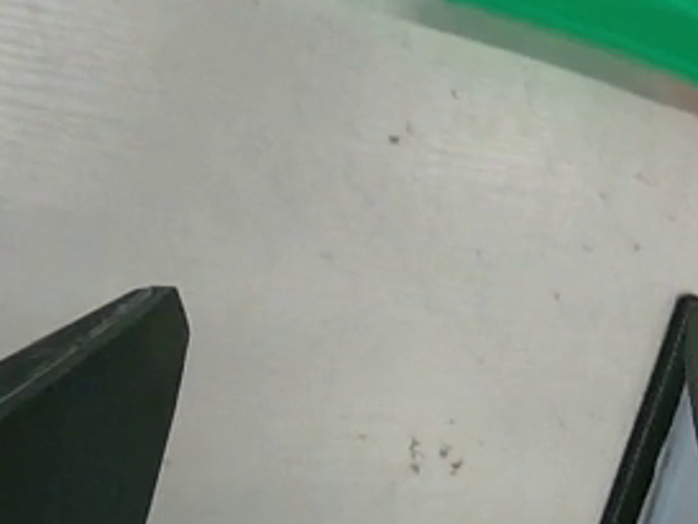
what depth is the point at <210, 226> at 27.6 cm.
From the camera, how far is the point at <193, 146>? 27.1 cm.
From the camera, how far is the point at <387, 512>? 31.6 cm.
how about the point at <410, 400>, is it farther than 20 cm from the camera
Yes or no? Yes.
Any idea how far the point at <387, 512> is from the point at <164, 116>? 13.9 cm.
